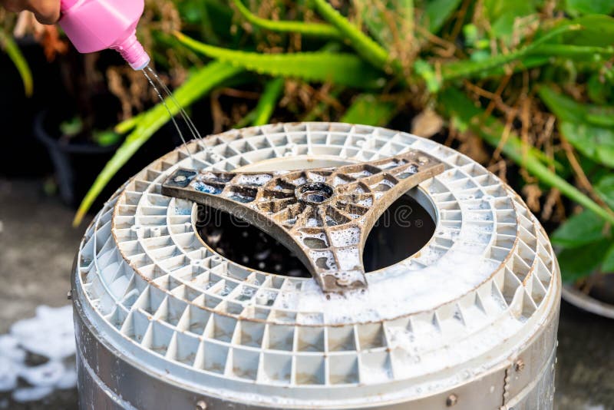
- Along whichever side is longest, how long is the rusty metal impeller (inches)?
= 10
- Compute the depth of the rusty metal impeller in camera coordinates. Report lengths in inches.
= 38
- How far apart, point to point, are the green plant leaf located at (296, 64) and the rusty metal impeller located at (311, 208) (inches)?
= 17
